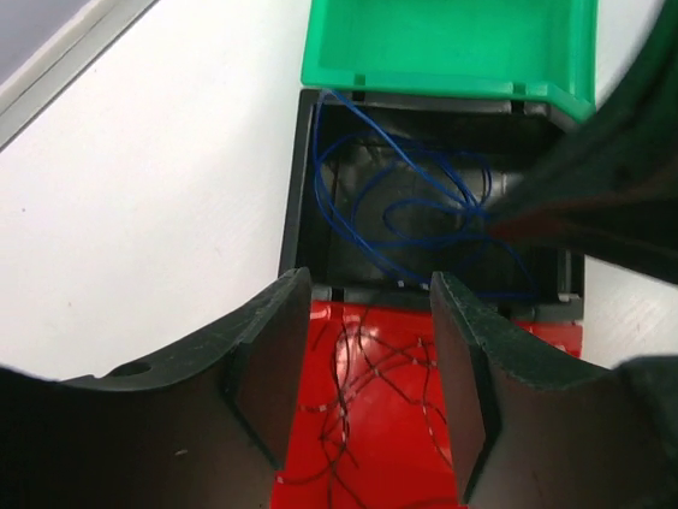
Current distance from fingertips to the green bin @ 482,15? Answer: 271mm
Current distance from fingertips to the adjoining black bin @ 511,132? Answer: 178mm
